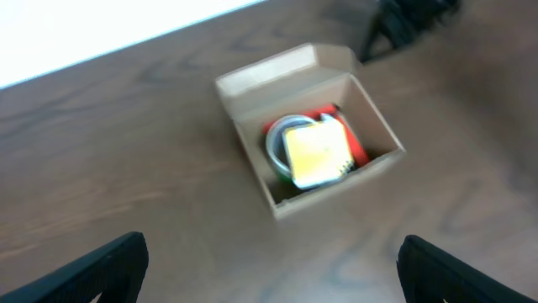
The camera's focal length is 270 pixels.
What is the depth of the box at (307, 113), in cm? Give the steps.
True size ≈ 27.0 cm
Edge pixels: (281, 53), (342, 190)
Apparent size = √((342 - 281)² + (190 - 53)²) = 150 px
Depth = focal length · true size / apparent size = 270 · 27.0 / 150 = 48.6 cm
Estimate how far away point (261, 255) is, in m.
0.41
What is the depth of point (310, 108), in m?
0.45
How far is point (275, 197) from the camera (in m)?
0.45
